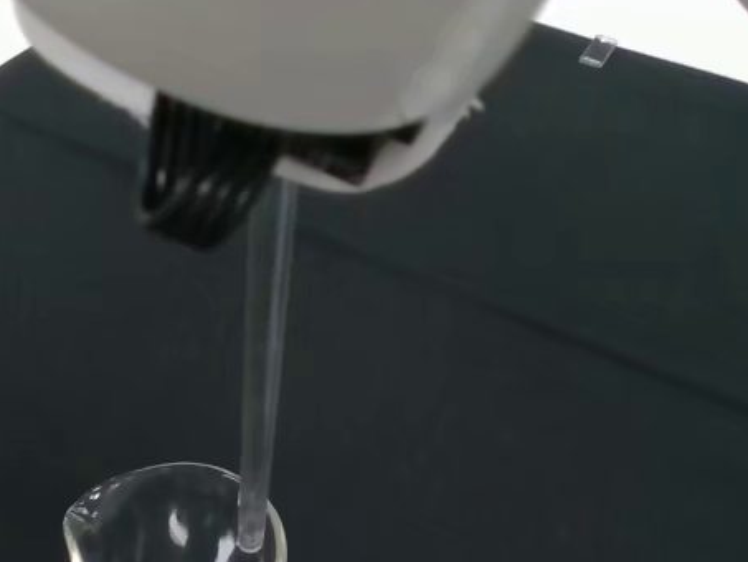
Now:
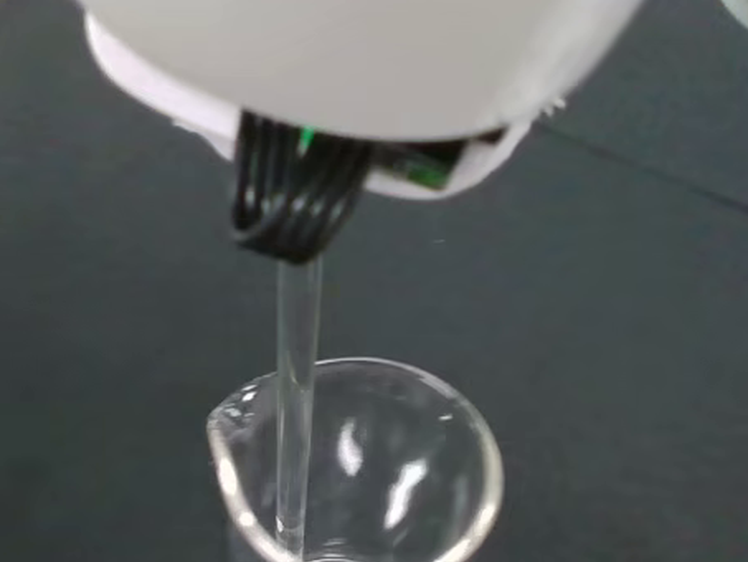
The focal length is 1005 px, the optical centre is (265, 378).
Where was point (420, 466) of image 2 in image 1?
[230, 541]
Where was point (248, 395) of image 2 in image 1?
[95, 495]
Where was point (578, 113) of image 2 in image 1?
[375, 235]
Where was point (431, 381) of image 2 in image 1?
[232, 475]
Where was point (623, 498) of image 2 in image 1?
[411, 555]
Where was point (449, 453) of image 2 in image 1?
[250, 529]
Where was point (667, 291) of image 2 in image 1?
[446, 383]
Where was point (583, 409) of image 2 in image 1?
[380, 484]
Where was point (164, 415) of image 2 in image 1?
[31, 513]
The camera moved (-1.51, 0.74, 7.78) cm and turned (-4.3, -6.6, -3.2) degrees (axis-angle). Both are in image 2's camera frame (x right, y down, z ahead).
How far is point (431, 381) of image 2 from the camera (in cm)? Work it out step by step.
Match in image 1: (232, 475)
Lens distortion: small
Corrected for the turn = (232, 475) rotated by (4.3, 6.6, 3.2) degrees = (345, 401)
Disparity in x = 345 − 431 = -86 px
Pixels from centre = 345 − 265 = 80 px
Depth = (focal length × move right − pixels from centre × move ahead) / disparity = (1005 × (-1.51) − 80 × 7.78) / (-86) = (-1517.55 − 622.4) / (-86) = -2139.95 / (-86) = 24.9 cm
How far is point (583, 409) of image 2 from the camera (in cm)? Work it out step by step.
Match in image 1: (380, 484)
Lens distortion: small
Corrected for the turn = (380, 484) rotated by (4.3, 6.6, 3.2) degrees = (494, 419)
Disparity in x = 494 − 583 = -89 px
Pixels from centre = 494 − 265 = 229 px
Depth = (focal length × move right − pixels from centre × move ahead) / disparity = (1005 × (-1.51) − 229 × 7.78) / (-89) = (-1517.55 − 1781.62) / (-89) = -3299.17 / (-89) = 37.1 cm
